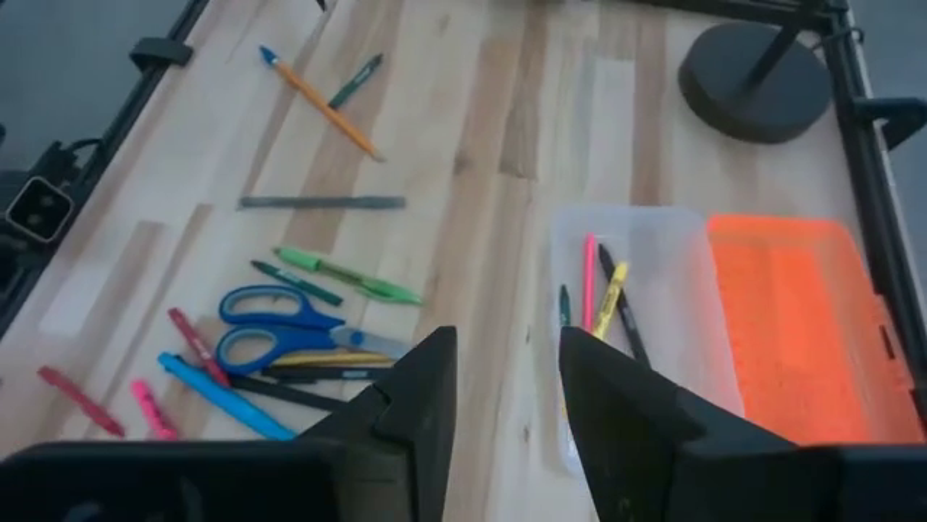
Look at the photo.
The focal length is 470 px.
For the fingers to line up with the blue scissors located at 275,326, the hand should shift 16 centimeters left.
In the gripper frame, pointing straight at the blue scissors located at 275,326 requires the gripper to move down.
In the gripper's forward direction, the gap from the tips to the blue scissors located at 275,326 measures 24 centimeters.
